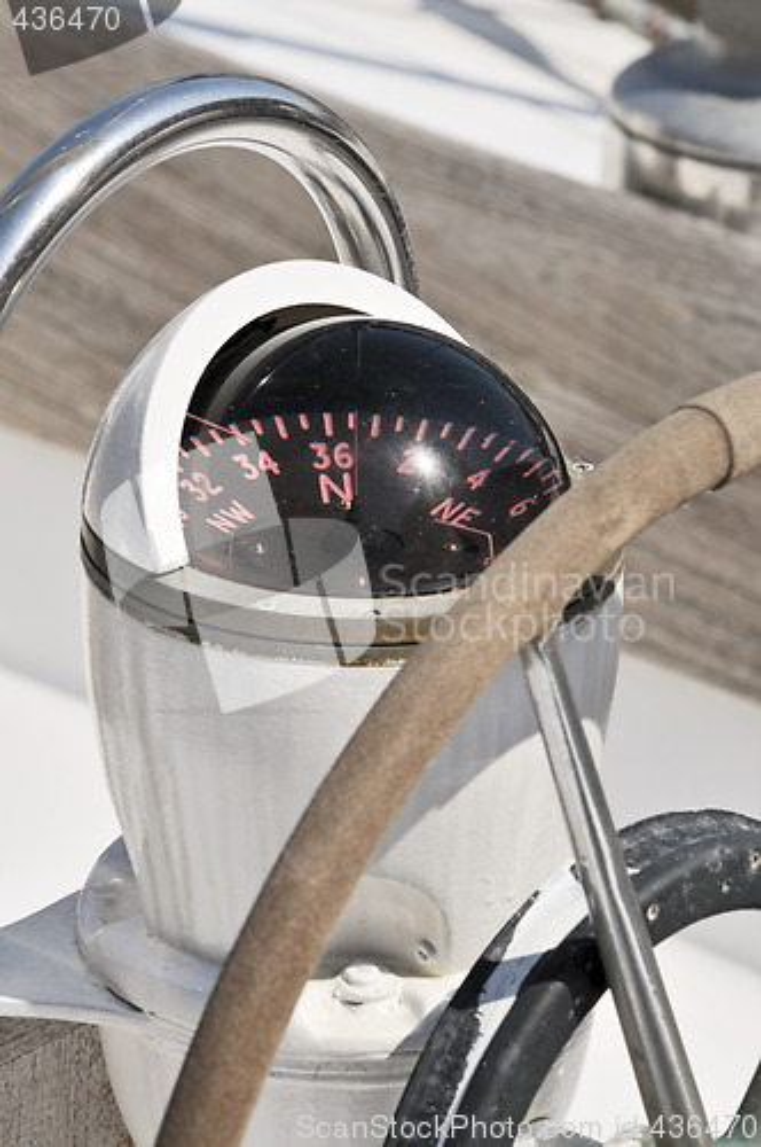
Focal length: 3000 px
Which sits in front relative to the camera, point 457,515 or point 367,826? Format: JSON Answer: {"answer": "point 367,826"}
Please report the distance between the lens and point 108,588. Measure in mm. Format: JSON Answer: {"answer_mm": 997}
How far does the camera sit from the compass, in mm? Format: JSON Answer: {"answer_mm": 978}
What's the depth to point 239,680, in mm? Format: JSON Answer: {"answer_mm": 969}
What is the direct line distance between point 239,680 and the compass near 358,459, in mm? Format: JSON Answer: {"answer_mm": 82}
